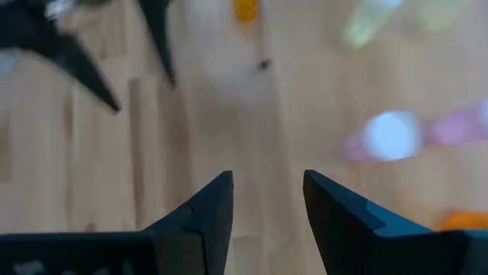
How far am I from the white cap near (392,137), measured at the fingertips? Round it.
8 centimeters.
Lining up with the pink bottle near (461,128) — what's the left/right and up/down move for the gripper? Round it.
Right: 13 centimeters, up: 0 centimeters.
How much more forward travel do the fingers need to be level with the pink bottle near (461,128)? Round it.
6 centimeters.
